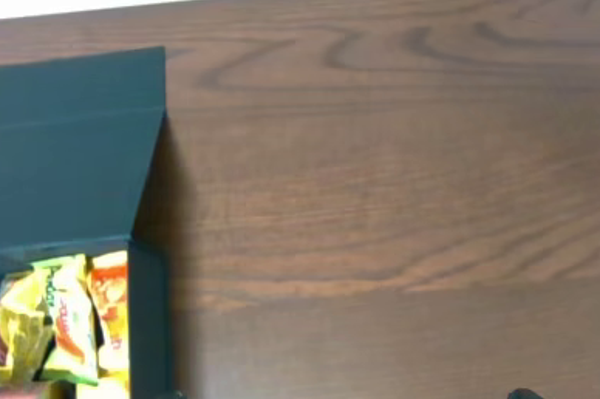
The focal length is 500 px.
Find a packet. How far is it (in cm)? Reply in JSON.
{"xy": [71, 362], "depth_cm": 44.1}
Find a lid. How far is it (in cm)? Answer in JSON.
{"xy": [44, 192], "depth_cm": 46.3}
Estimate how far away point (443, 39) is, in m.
0.544
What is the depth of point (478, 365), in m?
0.465
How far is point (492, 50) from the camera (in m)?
0.539
